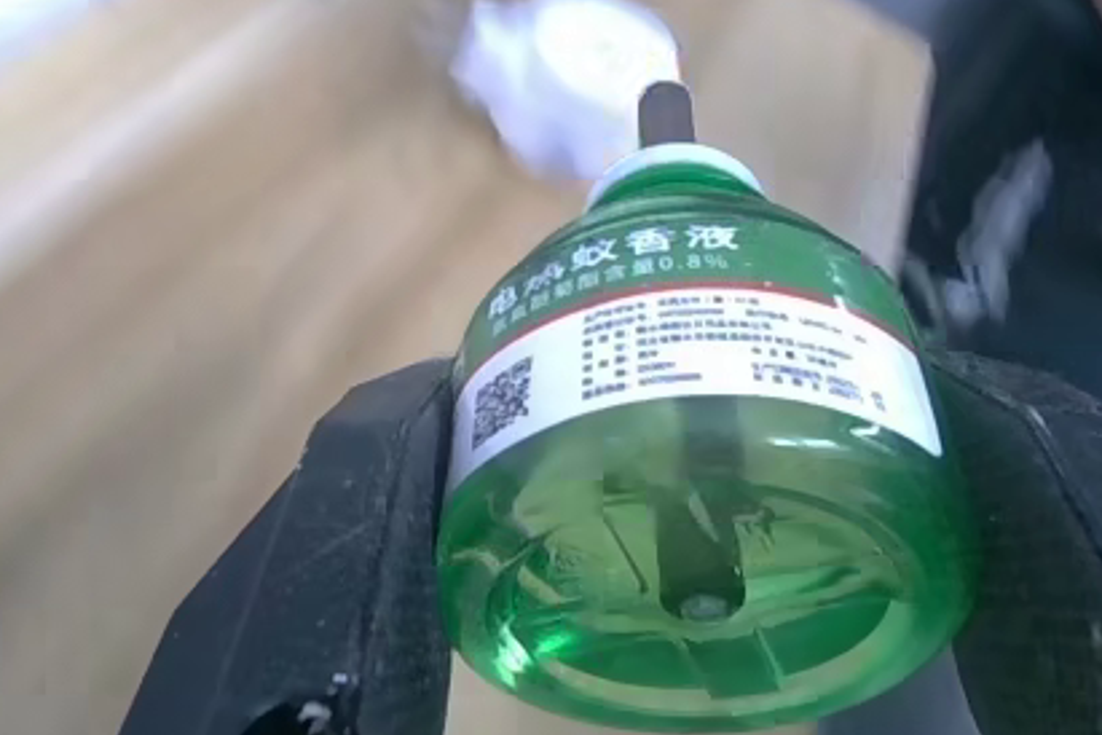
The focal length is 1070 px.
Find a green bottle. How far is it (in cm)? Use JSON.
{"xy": [706, 529], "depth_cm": 7.4}
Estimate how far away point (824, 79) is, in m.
0.490
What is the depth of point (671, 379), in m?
0.072
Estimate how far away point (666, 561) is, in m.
0.077
